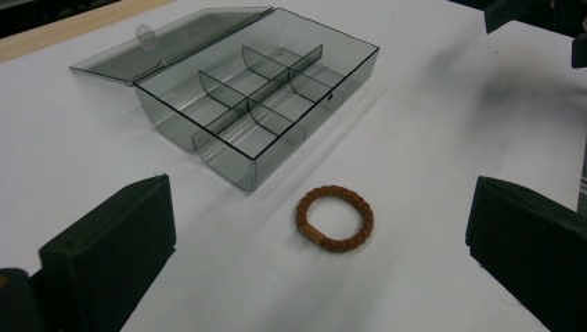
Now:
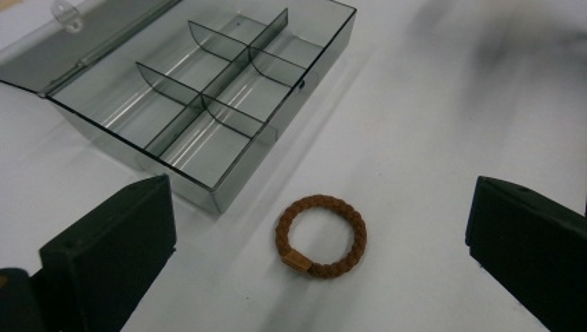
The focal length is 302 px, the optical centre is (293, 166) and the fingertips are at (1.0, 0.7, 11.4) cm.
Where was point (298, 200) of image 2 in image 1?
[318, 187]
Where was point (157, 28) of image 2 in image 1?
[218, 47]
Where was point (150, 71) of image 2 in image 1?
[209, 78]
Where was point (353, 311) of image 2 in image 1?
[357, 282]
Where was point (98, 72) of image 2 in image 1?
[172, 73]
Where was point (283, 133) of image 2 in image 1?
[308, 138]
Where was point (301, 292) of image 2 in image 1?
[313, 260]
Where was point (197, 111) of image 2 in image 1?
[240, 113]
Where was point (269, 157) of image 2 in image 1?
[295, 154]
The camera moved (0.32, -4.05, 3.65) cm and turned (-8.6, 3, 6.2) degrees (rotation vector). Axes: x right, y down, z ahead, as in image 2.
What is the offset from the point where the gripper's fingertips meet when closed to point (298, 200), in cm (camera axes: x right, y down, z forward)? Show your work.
Match in image 1: (318, 187)
Lens distortion: small
Corrected for the turn = (318, 187) rotated by (8.6, -3, -6.2) degrees = (302, 140)
Disparity in y = 140 - 200 = -60 px
Pixels from centre = 140 - 166 = -26 px
Depth = (focal length * move down - pixels from centre * move ahead) / disparity = (302 * (-4.05) - (-26) * 3.65) / (-60) = (-1223.1 - (-94.9)) / (-60) = -1128.2 / (-60) = 18.8 cm
Right of the camera = (x - centre x) * depth / focal length = (298 - 293) * 18.8 / 302 = 0.3 cm
Down from the camera = (y - centre y) * depth / focal length = (200 - 166) * 18.8 / 302 = 2.1 cm
From the fingertips = (right, down, depth) - fingertips = (0.3, 2.1, 18.8) - (1.0, 0.7, 11.4) = (-0.7, 1.4, 7.4) cm
If I closed now, would that point be between the fingertips? no
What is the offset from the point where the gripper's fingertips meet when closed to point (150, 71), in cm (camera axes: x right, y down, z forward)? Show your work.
Match in image 1: (209, 78)
Lens distortion: small
Corrected for the turn = (209, 78) rotated by (8.6, -3, -6.2) degrees = (174, 36)
Disparity in y = 36 - 71 = -35 px
Pixels from centre = 36 - 166 = -130 px
Depth = (focal length * move down - pixels from centre * move ahead) / disparity = (302 * (-4.05) - (-130) * 3.65) / (-35) = (-1223.1 - (-474.5)) / (-35) = -748.6 / (-35) = 21.4 cm
Right of the camera: about -10.2 cm
Down from the camera: about -6.8 cm
From the fingertips = (right, down, depth) - fingertips = (-10.2, -6.8, 21.4) - (1.0, 0.7, 11.4) = (-11.2, -7.5, 10.0) cm
If I closed now, would that point be between the fingertips? no
